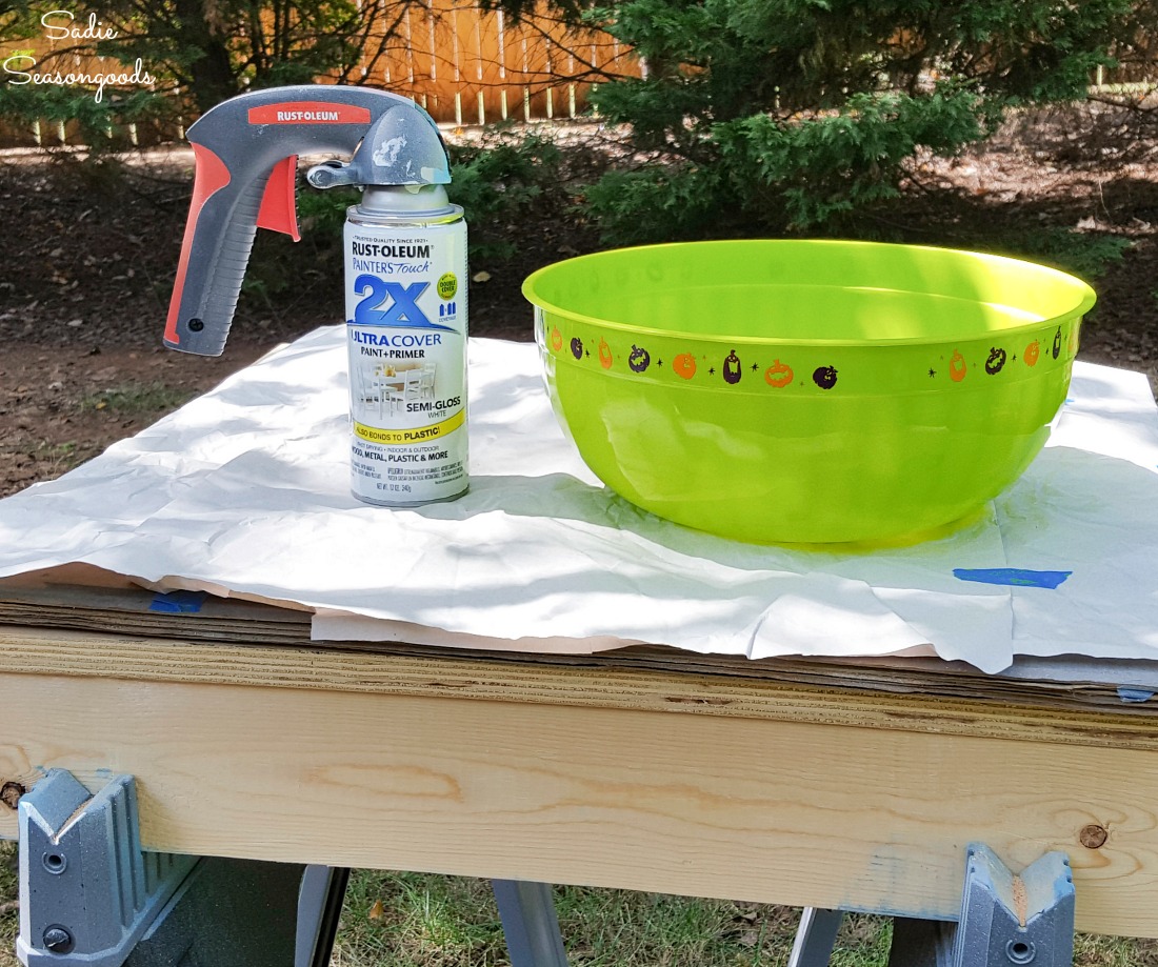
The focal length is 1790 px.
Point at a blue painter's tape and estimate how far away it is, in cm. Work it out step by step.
Position in the image: (1012, 577)
Endpoints: (953, 573), (1072, 573)
Size in pixels = 1072 − 953 = 119 px
True size ≈ 6.2 cm
Depth = focal length × true size / size in pixels = 1790 × 6.2 / 119 = 93.3 cm
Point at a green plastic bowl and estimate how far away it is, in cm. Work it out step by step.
Position in the image: (805, 379)
Endpoints: (545, 375), (1064, 383)
Size in pixels = √((1064 − 545)² + (383 − 375)²) = 519 px
True size ≈ 27.5 cm
Depth = focal length × true size / size in pixels = 1790 × 27.5 / 519 = 94.8 cm
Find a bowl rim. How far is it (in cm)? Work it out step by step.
Position in the image: (818, 341)
Endpoints: (521, 289), (1096, 299)
Size in pixels = √((1096 − 521)² + (299 − 289)²) = 575 px
True size ≈ 30.8 cm
Depth = focal length × true size / size in pixels = 1790 × 30.8 / 575 = 95.9 cm
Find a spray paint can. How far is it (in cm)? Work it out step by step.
Position in the image: (406, 346)
Endpoints: (404, 186), (408, 506)
Size in pixels = √((408 − 404)² + (506 − 186)²) = 320 px
True size ≈ 17.6 cm
Depth = focal length × true size / size in pixels = 1790 × 17.6 / 320 = 98.5 cm
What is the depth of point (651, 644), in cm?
88.2
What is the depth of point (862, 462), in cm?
92.3
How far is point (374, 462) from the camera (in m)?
1.020
